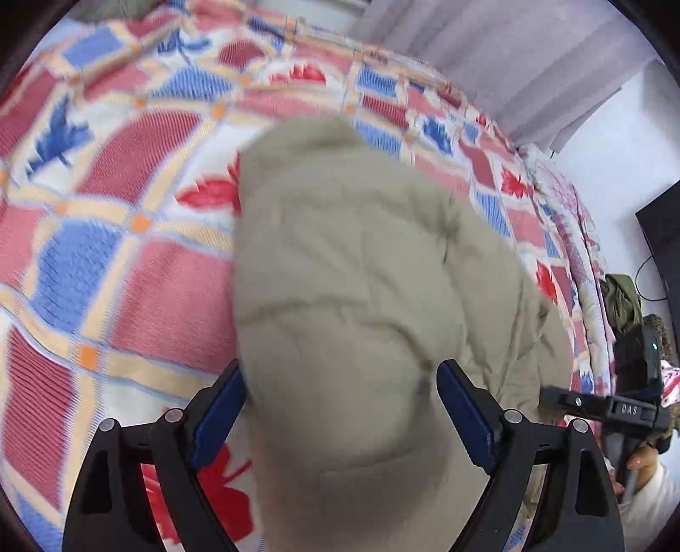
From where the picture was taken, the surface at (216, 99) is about 24 centimeters away.
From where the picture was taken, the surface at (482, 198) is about 46 centimeters away.
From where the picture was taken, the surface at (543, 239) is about 52 centimeters away.
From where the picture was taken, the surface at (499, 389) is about 14 centimeters away.
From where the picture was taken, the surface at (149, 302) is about 16 centimeters away.
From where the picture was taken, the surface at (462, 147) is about 51 centimeters away.
